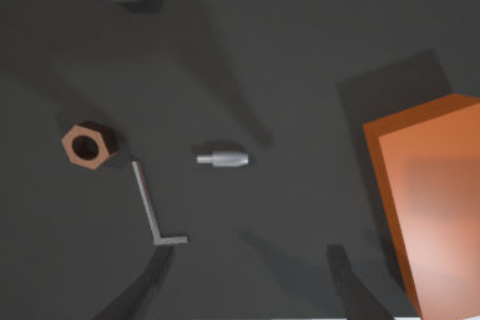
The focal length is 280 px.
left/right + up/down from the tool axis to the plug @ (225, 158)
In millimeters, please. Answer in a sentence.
Depth aside, aligning with the plug @ (225, 158) needs a move of 18 mm left and 34 mm up.
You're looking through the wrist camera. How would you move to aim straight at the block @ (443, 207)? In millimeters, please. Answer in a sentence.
In the wrist camera view, aligning the jaws with the block @ (443, 207) takes a move of 113 mm right and 12 mm up.
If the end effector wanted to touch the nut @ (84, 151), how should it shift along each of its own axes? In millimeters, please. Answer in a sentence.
Relative to the jaws and in their own frame, the nut @ (84, 151) is 111 mm left, 37 mm up and 53 mm forward.
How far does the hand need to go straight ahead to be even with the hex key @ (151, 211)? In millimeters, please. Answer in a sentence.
Only counting the approach direction, the hex key @ (151, 211) is forward of the fingertip plane by 53 mm.
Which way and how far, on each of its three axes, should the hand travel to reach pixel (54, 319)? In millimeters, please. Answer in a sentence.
To touch pixel (54, 319), the robot must shift its gripper 177 mm left, 119 mm down and 55 mm forward.
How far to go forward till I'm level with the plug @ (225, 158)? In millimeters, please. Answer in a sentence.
Projected onto the approach axis, the distance from the fingertips to the plug @ (225, 158) comes to 47 mm.
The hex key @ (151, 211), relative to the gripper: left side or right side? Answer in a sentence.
Compared with the jaws, the hex key @ (151, 211) is off to the left.
